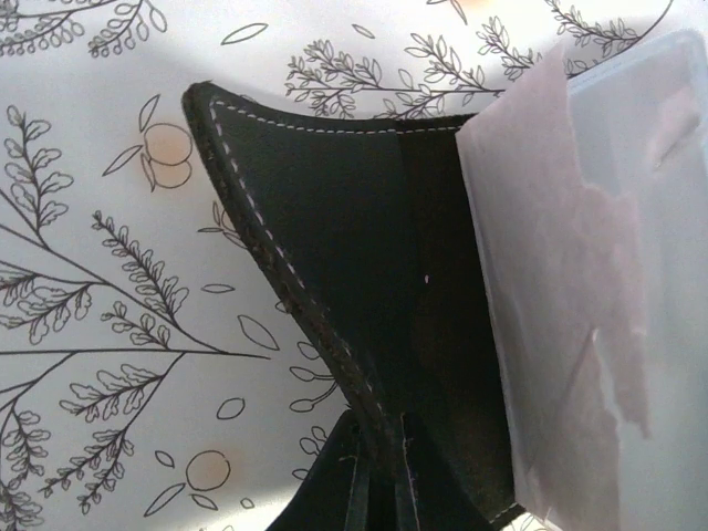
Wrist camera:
What's the camera depth reading for the spot at pixel (419,41)? (Unit: cm) Roughly is fine. Tell me briefly.
Answer: Maybe 12 cm.
camera to the spot at pixel (154,334) distance pls
(Unit: cm) Roughly is fine. Tell me briefly.
Answer: Looks like 10 cm.
Guess how far the spot at pixel (393,346) is from the lens. (Unit: cm) Roughly is fine. Tell me briefly.
Answer: Estimated at 11 cm.
distance from camera to the spot at pixel (194,35)? (Unit: cm) Roughly is fine. Tell me briefly.
Answer: 10 cm.
Give me the range from the camera to the spot at pixel (301,450). (Unit: cm) Roughly is fine. Answer in a sentence.
Answer: It's 11 cm away.
Are the camera and the spot at pixel (422,385) more than 5 cm apart?
Answer: yes
how far is the spot at pixel (422,385) from the spot at pixel (419,41) in real life
(Unit: cm) Roughly is fine. Tell me briefly.
Answer: Straight line: 8 cm.
Give me the range from the camera to the spot at pixel (445,134). (Unit: cm) Roughly is fine. Tell me briefly.
Answer: 12 cm, roughly.
